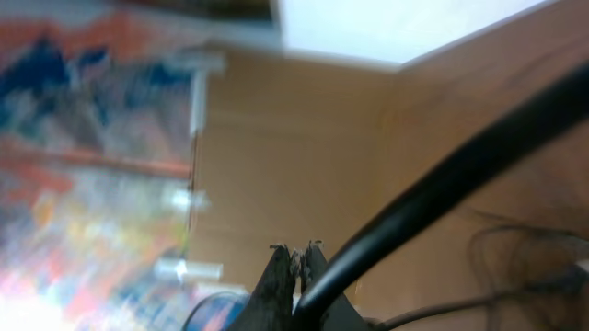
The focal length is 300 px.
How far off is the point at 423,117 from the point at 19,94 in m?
1.203

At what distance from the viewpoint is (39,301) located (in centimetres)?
106.0

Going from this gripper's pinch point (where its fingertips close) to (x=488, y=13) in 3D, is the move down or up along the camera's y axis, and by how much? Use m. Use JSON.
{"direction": "up", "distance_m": 0.259}

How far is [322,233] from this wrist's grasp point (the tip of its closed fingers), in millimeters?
938

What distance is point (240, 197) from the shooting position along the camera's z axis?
98.9 cm

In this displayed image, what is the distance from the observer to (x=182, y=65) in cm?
92.7

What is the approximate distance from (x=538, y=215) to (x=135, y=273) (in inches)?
44.76

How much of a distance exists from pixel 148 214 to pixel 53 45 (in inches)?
23.80

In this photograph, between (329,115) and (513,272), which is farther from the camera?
(329,115)

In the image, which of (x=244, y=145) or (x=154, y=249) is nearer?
(x=244, y=145)

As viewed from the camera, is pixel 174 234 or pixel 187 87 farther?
pixel 174 234

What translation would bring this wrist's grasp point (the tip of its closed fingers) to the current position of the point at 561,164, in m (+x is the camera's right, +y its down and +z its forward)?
(0.299, -0.034, 0.233)

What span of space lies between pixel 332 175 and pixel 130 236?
0.723 meters

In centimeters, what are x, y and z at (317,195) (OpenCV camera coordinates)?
(8.6, 10.4, 98.3)

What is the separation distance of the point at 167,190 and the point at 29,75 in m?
0.554

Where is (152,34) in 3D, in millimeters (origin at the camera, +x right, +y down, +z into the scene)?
(-429, -399, 913)

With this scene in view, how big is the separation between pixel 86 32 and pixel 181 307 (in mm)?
963

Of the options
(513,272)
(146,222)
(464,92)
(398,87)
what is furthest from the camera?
(146,222)

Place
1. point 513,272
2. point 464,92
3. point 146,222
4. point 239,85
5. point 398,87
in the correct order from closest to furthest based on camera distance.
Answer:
point 513,272 < point 464,92 < point 398,87 < point 239,85 < point 146,222

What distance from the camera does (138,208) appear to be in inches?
39.55

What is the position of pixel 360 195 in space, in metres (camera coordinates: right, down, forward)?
(0.226, 0.104, 0.982)

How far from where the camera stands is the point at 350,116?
0.938 meters

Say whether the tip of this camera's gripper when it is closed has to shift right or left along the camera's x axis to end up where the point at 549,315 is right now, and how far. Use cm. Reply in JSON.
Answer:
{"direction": "right", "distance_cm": 27.9}

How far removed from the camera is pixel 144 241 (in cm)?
102.3

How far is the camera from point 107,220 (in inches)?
39.88

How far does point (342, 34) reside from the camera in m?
0.667

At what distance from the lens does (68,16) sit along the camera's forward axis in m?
0.905
